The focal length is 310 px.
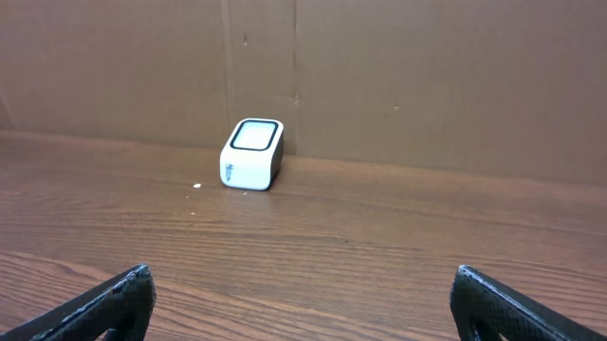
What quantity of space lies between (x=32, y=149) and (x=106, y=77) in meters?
0.233

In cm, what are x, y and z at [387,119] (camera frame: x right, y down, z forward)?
(16.6, -9.5, 58.8)

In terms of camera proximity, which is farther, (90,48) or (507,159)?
(90,48)

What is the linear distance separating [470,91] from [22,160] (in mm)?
888

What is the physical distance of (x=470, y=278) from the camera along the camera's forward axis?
8.4cm

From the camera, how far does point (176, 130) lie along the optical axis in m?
0.701

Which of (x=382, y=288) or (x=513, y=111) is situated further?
(x=513, y=111)

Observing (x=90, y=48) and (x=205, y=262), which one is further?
(x=90, y=48)

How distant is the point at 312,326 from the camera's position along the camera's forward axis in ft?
0.940

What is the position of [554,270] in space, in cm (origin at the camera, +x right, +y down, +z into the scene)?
(29.5, 11.8, 35.4)

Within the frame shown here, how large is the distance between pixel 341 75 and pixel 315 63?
54 mm

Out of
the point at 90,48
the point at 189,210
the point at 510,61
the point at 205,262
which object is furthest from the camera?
the point at 90,48

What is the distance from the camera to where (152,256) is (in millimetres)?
372

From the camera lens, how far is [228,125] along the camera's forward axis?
0.668 meters

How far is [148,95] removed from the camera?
68.2 centimetres

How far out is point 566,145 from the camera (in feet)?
1.762

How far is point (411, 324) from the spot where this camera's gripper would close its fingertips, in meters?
0.247

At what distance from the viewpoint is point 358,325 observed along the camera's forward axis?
288 mm

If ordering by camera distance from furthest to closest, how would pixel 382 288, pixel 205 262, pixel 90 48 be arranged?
pixel 90 48
pixel 205 262
pixel 382 288

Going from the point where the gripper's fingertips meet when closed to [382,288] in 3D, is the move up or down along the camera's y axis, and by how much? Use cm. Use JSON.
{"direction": "down", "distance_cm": 9.3}

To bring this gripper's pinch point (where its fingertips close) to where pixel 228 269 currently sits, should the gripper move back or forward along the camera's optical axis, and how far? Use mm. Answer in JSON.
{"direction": "forward", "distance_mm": 258}

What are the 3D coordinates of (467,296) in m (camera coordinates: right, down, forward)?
(0.047, 0.036, 0.086)

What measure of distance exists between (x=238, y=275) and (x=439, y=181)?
39.4 cm

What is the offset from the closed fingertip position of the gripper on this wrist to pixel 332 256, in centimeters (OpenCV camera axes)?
(3.9, 7.1, 27.9)

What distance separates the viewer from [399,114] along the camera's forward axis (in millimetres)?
579

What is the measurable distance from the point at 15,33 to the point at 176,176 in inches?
21.33

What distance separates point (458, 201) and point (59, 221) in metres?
0.602
